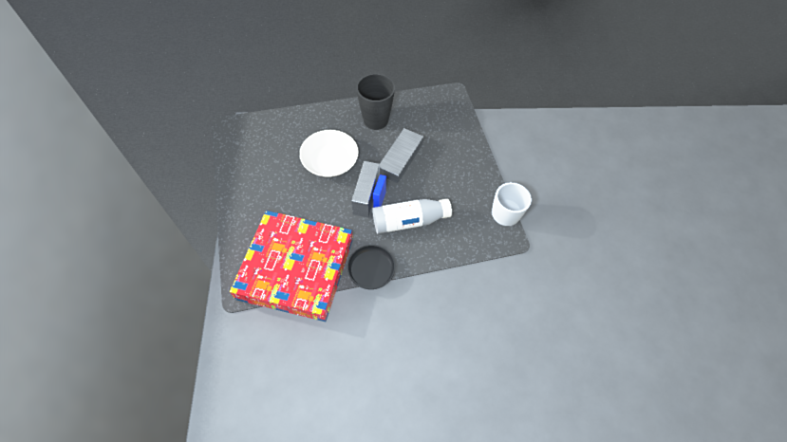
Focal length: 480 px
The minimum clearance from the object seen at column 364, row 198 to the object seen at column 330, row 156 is 2 cm.
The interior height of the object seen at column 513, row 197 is 4 cm.
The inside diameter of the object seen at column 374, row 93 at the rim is 6 cm.
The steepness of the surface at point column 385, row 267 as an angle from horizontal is 2 deg.
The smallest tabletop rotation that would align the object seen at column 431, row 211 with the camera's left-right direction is 12 deg.
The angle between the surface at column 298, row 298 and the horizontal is 0 deg.
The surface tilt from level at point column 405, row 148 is 0 deg.
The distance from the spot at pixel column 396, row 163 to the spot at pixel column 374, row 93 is 15 cm.
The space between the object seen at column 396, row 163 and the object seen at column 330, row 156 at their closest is 4 cm.
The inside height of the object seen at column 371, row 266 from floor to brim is 1 cm.
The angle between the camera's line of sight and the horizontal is 60 deg.
